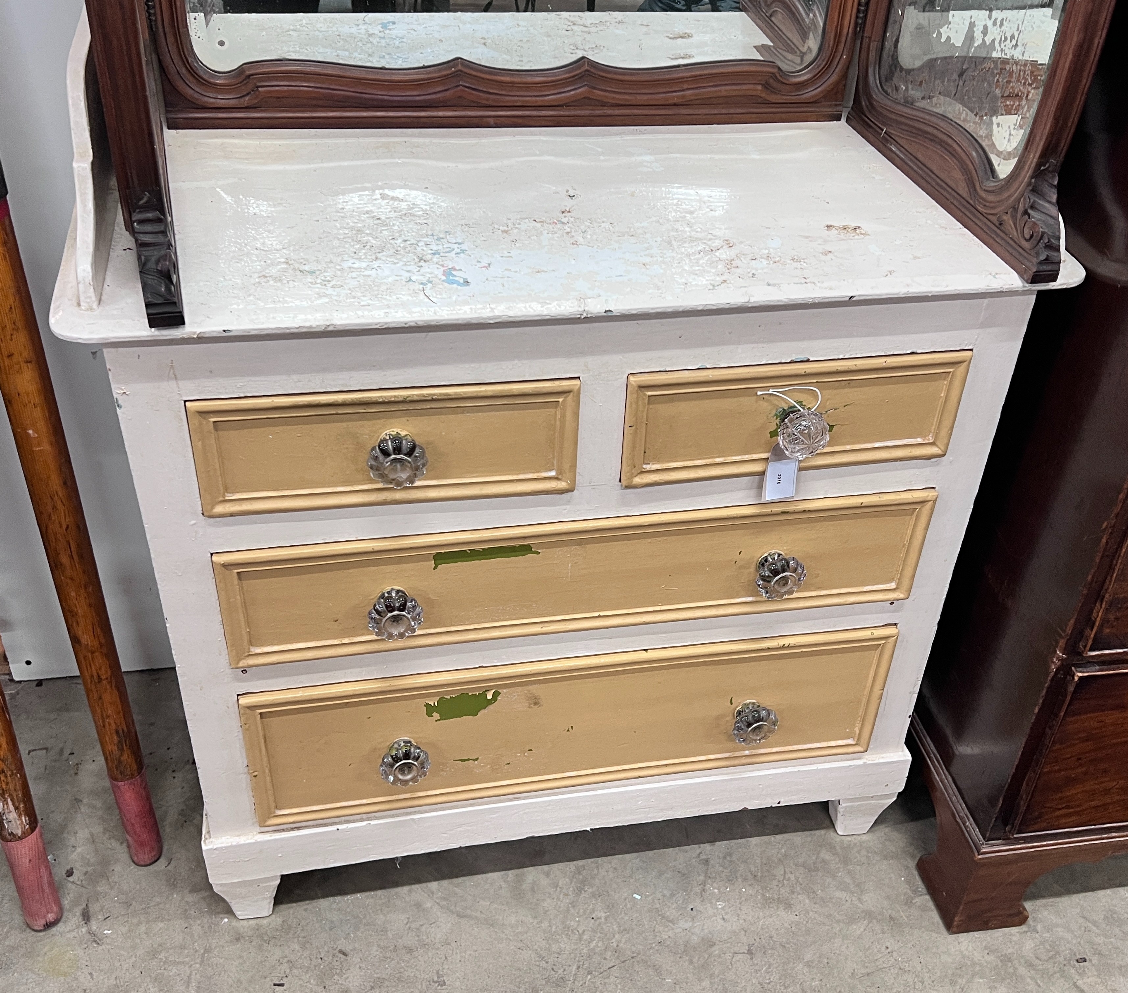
The real width of the white painted chest of drawers is roughly 0.87 m.
The range from the camera to the yellow painted drawer front at <568, 574> is 1.71 m.
The longest measurement of the yellow painted drawer front at <568, 574> is around 0.73 m.
The white painted chest of drawers has a depth from the camera of 1.63 m.
A string stretched from the white painted chest of drawers at <550, 472> to the yellow painted drawer front at <568, 574> would measure 0.13 m.
